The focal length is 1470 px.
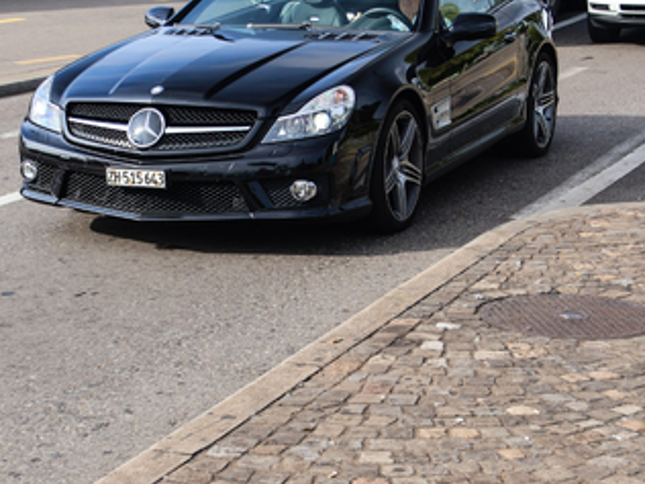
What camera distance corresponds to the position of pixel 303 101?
24.8 ft

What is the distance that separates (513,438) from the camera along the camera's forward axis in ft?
16.0

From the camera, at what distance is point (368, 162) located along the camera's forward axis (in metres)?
7.74

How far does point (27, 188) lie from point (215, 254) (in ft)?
3.71

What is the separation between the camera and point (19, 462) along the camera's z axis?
191 inches

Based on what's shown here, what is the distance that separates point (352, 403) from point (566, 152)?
19.5ft

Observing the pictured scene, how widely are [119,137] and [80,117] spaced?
0.30 metres

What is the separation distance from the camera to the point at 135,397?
5.50 m

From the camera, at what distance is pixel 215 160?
7424 mm

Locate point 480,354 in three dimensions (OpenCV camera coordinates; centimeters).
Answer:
(61, 43, 576)

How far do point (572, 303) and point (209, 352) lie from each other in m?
1.64

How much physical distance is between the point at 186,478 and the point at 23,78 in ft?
32.6

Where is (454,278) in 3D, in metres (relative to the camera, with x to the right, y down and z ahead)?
(0.60, 0.17, 6.86)

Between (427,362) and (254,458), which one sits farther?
(427,362)

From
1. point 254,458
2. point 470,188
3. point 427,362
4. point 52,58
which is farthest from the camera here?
point 52,58

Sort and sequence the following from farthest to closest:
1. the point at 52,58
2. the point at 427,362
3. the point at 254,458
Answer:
the point at 52,58
the point at 427,362
the point at 254,458

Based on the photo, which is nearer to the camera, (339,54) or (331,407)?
(331,407)

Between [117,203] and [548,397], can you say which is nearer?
[548,397]

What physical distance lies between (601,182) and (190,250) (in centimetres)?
308

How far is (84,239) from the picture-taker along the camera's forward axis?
7.98 meters

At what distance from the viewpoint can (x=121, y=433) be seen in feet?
16.8

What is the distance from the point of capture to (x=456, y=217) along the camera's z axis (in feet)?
28.6

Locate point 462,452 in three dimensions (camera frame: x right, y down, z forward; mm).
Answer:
(443, 670, 4753)
